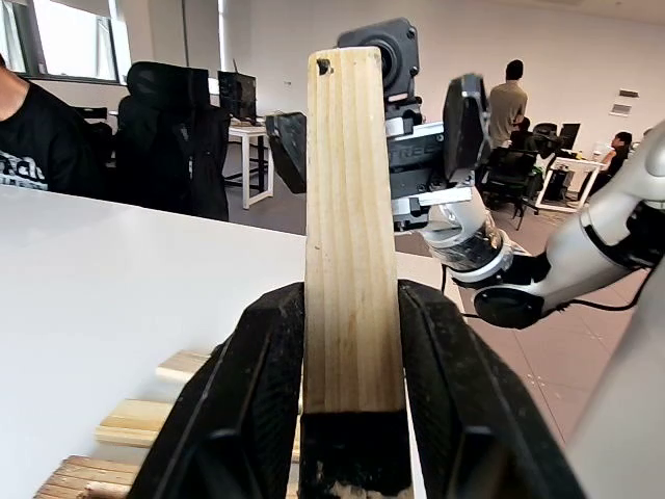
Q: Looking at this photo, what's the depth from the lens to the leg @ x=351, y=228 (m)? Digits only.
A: 0.10
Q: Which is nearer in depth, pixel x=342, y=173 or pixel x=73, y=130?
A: pixel x=342, y=173
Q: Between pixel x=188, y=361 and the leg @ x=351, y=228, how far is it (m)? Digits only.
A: 0.32
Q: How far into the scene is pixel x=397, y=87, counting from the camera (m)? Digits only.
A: 0.17
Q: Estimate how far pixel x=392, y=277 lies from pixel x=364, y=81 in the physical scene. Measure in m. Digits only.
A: 0.07
